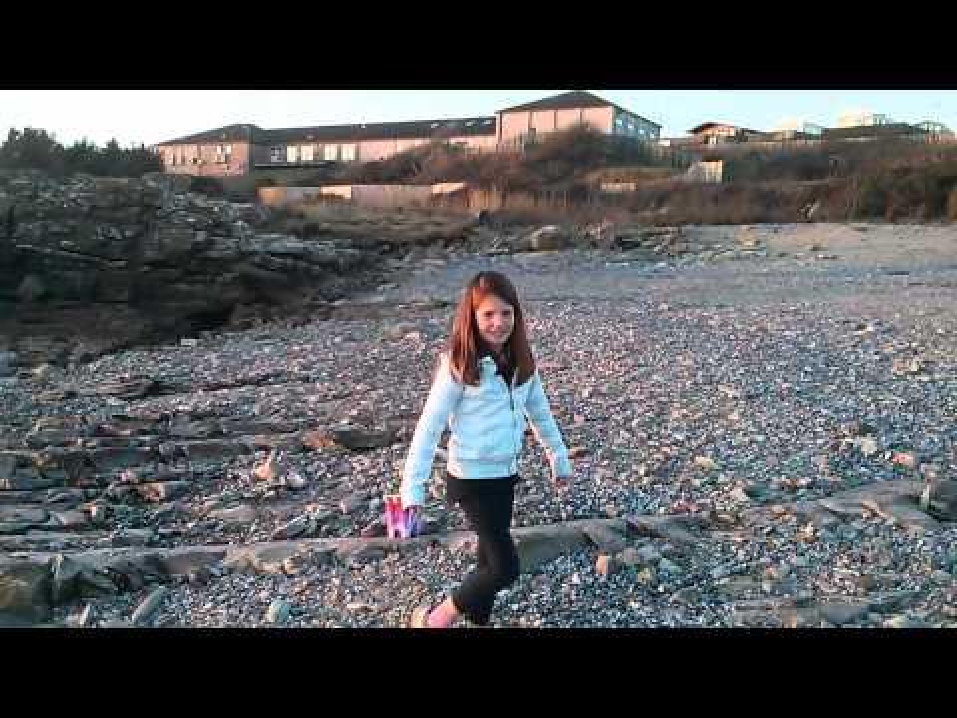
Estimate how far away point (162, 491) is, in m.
6.785
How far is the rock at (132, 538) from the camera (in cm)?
578.7
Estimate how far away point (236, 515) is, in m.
6.078
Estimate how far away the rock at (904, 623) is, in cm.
402.1
